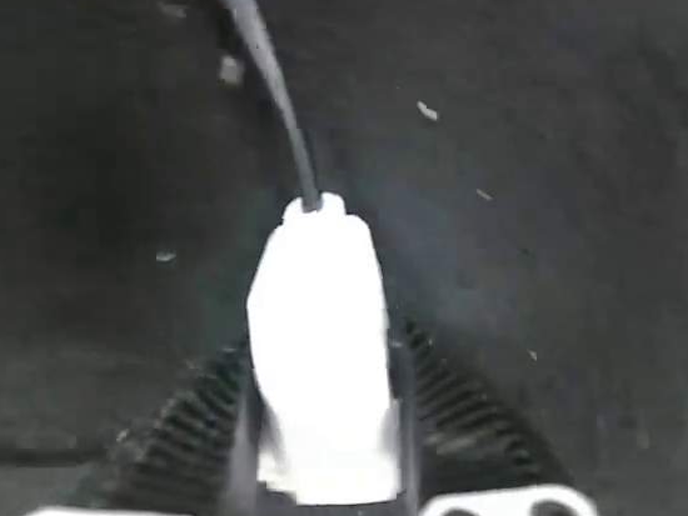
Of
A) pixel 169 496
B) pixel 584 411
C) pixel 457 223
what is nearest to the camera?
pixel 169 496

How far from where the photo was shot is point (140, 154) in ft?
0.339

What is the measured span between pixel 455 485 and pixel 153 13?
86mm

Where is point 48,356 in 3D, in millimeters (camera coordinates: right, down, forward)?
(-66, 22, 128)

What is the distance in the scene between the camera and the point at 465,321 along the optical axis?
0.116 meters

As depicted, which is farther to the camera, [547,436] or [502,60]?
[547,436]

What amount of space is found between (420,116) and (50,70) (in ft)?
0.207

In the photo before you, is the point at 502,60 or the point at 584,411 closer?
the point at 502,60

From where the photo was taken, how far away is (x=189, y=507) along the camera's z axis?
0.079 m

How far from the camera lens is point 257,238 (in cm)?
11.0

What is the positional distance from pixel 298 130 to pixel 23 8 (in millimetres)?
48

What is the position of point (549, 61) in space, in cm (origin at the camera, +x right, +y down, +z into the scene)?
(3.2, -3.1, 8.9)

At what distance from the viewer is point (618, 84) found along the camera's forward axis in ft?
0.296

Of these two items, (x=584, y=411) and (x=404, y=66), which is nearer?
(x=404, y=66)

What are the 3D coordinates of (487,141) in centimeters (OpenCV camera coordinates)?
(2.4, -2.0, 9.7)

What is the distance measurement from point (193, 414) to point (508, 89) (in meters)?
0.074

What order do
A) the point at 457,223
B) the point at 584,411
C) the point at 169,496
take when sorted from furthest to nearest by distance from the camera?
the point at 584,411 → the point at 457,223 → the point at 169,496

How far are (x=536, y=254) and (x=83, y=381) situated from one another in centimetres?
10.3

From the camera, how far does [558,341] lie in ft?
0.382

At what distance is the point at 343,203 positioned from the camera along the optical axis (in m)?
0.105

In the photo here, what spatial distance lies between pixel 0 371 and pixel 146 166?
0.066 m

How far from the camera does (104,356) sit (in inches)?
5.01

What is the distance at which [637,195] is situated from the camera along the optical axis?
0.326 feet
